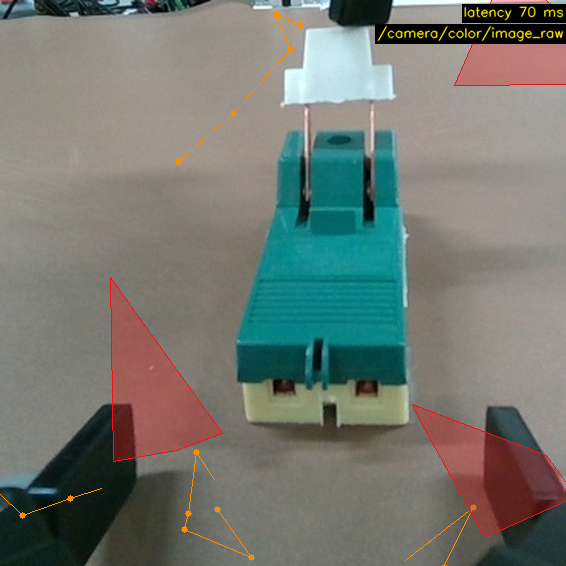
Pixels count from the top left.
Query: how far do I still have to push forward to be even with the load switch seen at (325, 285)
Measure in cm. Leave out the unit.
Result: 0.6
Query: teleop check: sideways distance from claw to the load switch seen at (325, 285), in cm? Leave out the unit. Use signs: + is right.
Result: 0.4
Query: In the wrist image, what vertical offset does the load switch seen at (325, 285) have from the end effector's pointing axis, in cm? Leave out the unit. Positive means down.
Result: -4.2
